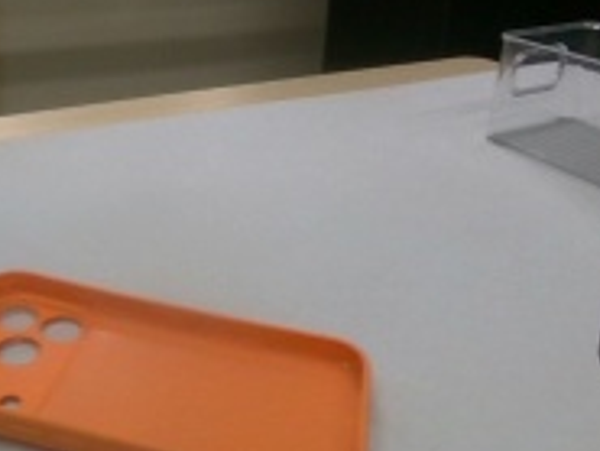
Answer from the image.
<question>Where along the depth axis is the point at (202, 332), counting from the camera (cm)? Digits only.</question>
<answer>27.5</answer>
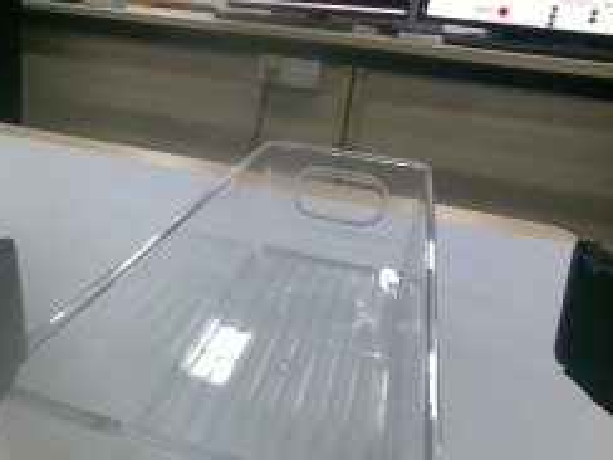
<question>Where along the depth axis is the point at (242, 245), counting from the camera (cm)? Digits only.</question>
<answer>32.0</answer>
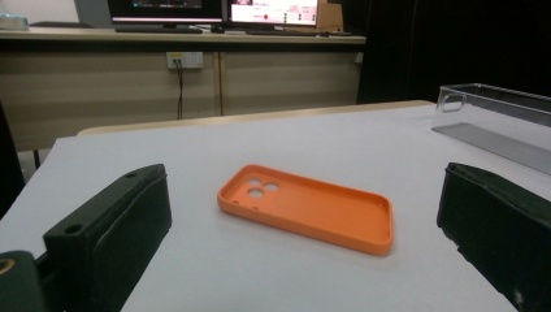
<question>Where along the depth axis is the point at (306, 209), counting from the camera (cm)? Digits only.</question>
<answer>26.5</answer>
